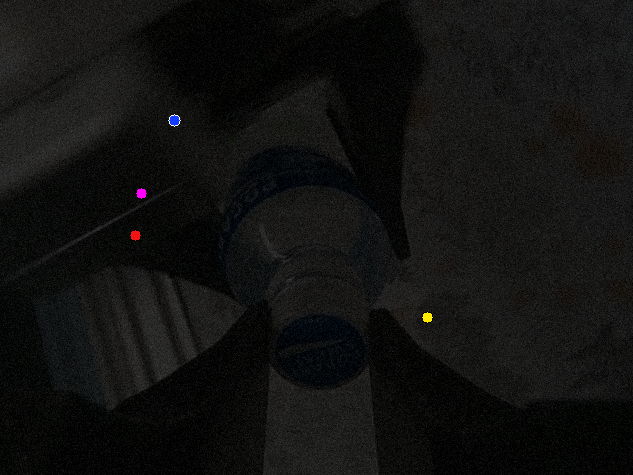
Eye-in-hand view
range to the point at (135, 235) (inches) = 3.0
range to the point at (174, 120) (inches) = 2.4
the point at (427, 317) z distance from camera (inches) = 15.4
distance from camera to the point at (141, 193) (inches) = 2.6
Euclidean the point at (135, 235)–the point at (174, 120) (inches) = 0.9
